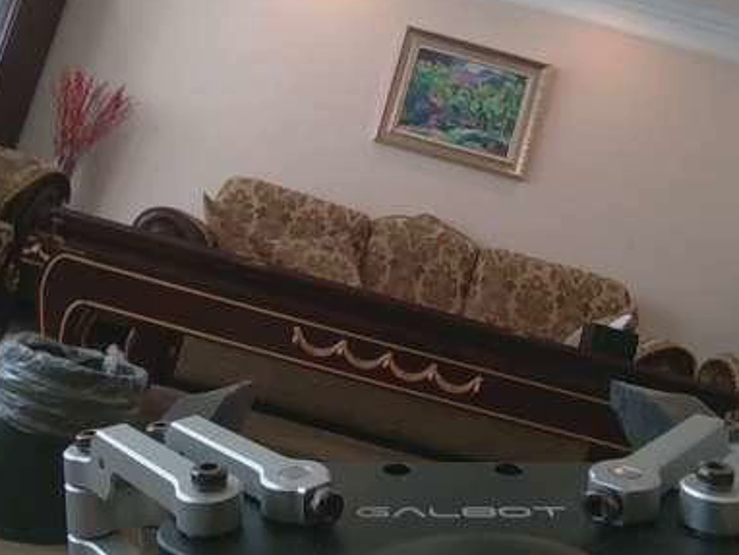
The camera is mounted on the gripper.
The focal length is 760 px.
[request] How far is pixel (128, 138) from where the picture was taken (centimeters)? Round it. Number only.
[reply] 396
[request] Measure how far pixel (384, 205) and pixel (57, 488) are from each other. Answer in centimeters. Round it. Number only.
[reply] 289
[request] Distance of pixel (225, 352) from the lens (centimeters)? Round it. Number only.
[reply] 280
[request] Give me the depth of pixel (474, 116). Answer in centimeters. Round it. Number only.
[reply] 395
